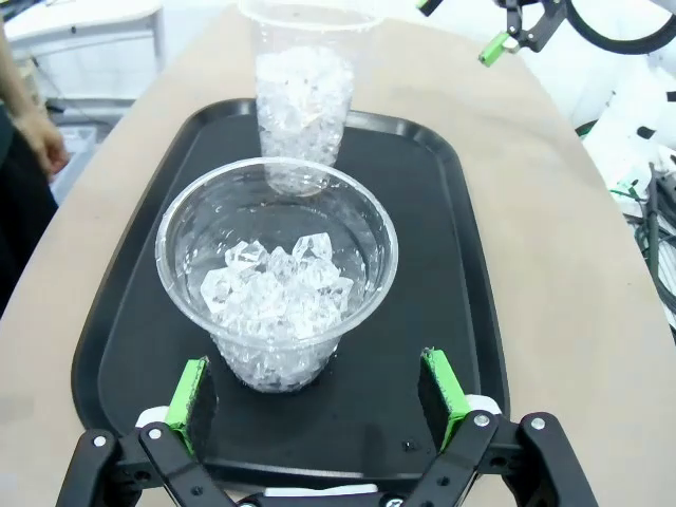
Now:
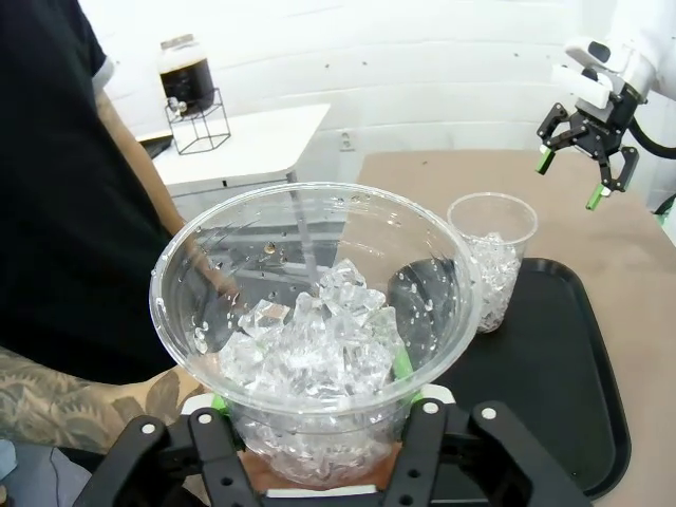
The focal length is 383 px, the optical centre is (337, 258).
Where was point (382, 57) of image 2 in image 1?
out of view
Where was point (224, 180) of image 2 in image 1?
[73, 26]
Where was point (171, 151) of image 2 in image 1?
[39, 6]
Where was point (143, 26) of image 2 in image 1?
out of view
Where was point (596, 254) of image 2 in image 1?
[485, 135]
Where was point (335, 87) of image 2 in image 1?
out of view
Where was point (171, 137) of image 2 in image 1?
out of view
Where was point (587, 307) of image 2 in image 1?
[461, 189]
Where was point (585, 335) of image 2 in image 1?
[452, 224]
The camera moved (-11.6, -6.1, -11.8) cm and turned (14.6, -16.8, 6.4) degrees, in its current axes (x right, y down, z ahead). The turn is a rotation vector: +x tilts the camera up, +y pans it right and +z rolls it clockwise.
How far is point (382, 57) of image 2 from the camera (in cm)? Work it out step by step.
Same point in image 1: out of view, so can't triangulate
Depth by eye: about 151.8 cm
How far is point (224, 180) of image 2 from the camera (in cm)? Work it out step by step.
Same point in image 1: (73, 26)
Lens distortion: too large to triangulate
Depth by eye: about 91.0 cm
